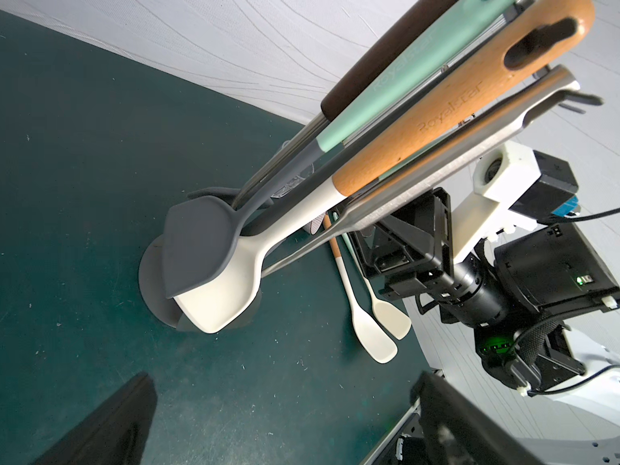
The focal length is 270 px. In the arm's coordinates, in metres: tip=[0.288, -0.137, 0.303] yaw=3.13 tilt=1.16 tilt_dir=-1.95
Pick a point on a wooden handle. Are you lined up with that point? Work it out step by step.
Wooden handle: at (481, 79)
Spot straight below the gripper: (112, 406)
Offset right in the image ≈ 0.042 m
Offset up in the image ≈ 0.109 m
Image right, in the arm's axes = (cos(yaw), sin(yaw)) = (cos(3.13), sin(3.13)) = (-1.000, 0.012)
Image up, in the arm's axes = (-sin(yaw), cos(yaw)) = (-0.012, -1.000)
Move = offset right · image right + offset up · image up = 0.042 · (-1.000, 0.012) + 0.109 · (-0.012, -1.000) = (-0.043, -0.108) m
New position = tip + move = (0.288, -0.137) + (-0.043, -0.108) = (0.245, -0.245) m
Distance to move = √((-0.043)² + (-0.108)²) = 0.116 m
Lined up (within 0.02 m)? 0.116 ≥ 0.02, so no
